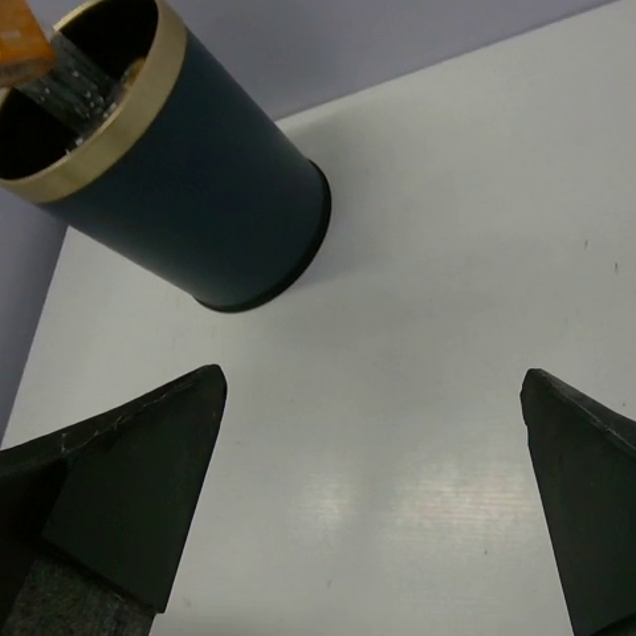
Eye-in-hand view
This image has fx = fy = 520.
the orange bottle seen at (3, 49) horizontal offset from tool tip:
Left: 263 mm
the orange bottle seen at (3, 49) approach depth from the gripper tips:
285 mm
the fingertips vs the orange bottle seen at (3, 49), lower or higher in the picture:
Lower
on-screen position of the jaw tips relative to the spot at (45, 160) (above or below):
Below
